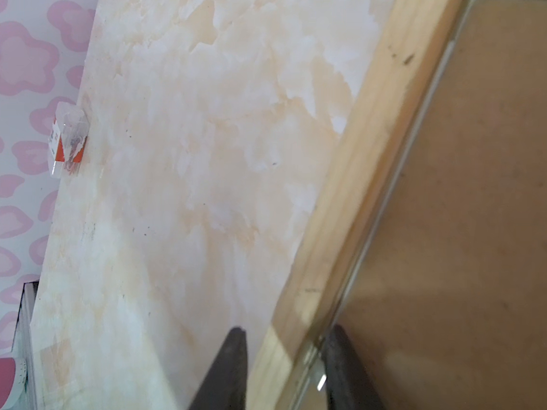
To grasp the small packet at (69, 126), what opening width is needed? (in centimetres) I'd put it at 3.7 cm.
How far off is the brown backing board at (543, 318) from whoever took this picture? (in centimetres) Approximately 6.5 cm.
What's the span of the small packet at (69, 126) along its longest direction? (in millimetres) close to 76 mm
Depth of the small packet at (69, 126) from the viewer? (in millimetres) About 342 mm.
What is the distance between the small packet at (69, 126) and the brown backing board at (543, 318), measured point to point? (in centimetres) It's about 39.9 cm.
